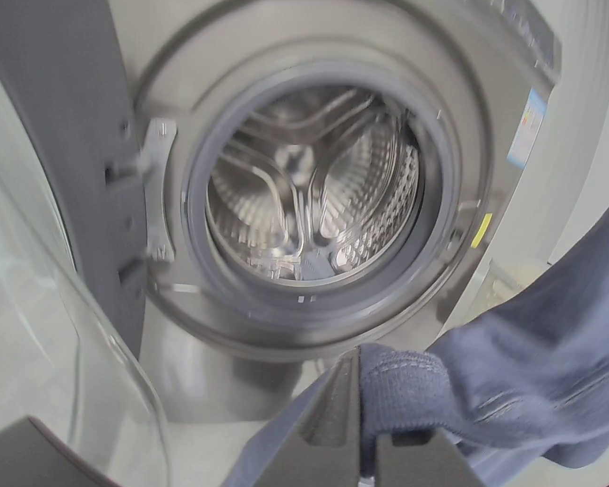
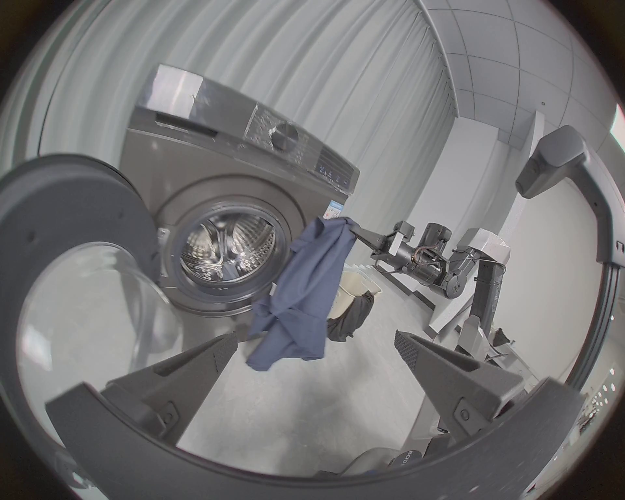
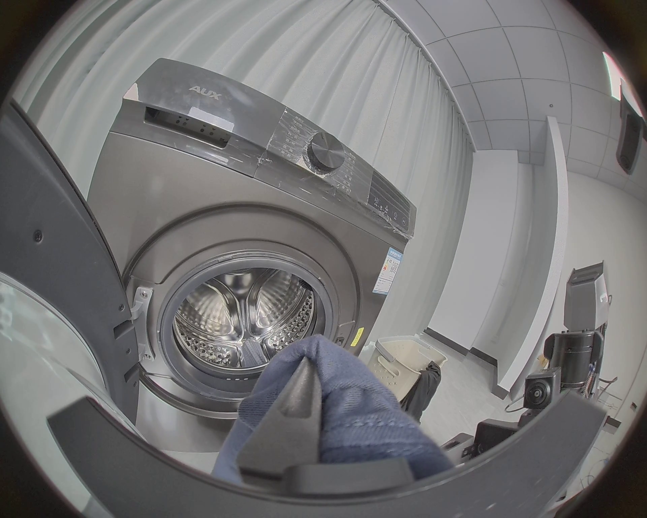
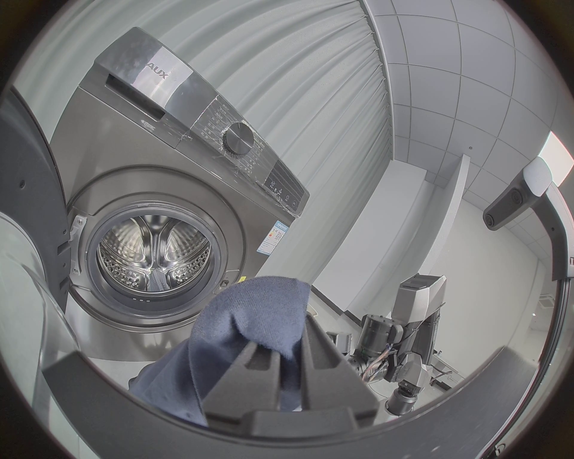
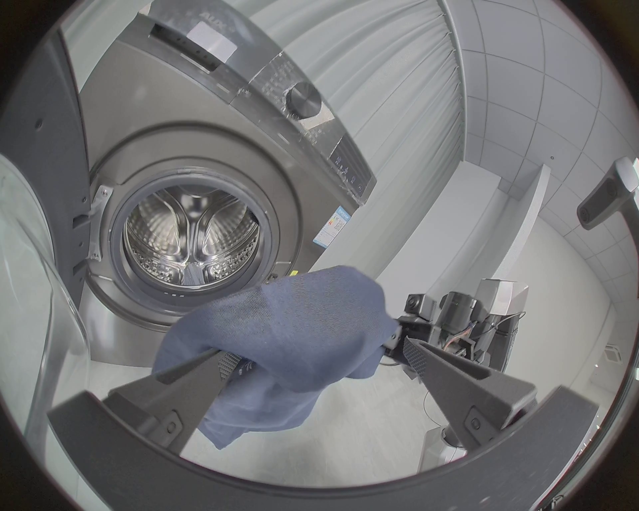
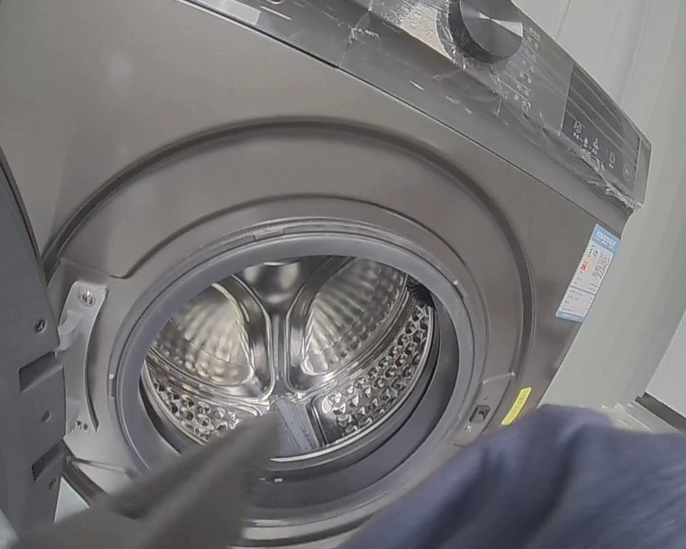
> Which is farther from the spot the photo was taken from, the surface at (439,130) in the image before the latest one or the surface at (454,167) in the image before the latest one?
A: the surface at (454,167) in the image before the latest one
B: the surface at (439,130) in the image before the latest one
A
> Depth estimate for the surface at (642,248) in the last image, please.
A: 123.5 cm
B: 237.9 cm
A
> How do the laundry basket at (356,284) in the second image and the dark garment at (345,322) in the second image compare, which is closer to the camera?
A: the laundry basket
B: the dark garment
B
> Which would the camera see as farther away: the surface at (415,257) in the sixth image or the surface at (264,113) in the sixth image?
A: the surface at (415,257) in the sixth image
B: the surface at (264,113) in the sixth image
A
